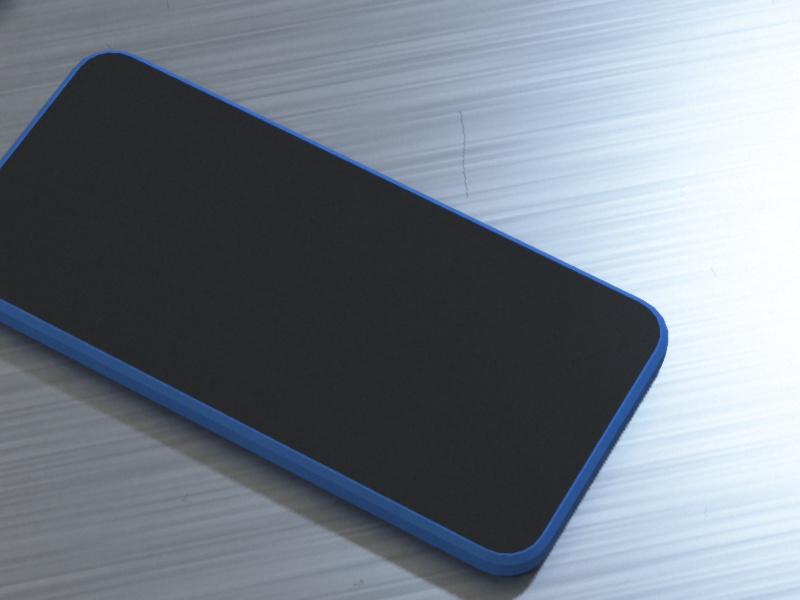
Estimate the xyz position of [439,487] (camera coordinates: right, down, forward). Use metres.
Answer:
(0.008, 0.040, 0.597)

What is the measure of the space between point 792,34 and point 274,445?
0.17 m

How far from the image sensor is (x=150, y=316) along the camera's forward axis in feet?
2.03

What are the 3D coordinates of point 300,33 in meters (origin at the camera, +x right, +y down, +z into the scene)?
(-0.024, -0.063, 0.670)

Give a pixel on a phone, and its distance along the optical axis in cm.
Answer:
(318, 311), 61.9 cm

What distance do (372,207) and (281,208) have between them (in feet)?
0.07

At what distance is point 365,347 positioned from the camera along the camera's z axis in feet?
2.02

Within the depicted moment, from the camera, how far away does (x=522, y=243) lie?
0.63m

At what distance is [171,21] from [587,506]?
159 mm

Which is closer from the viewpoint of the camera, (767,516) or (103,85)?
(767,516)

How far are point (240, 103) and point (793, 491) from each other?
0.16 m

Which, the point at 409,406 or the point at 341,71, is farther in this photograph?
the point at 341,71

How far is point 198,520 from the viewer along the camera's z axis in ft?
1.97

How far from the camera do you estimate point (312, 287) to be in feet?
2.04

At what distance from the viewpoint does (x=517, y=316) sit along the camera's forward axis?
2.033ft

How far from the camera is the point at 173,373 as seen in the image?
0.61 meters

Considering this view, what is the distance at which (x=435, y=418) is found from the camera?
1.987 feet
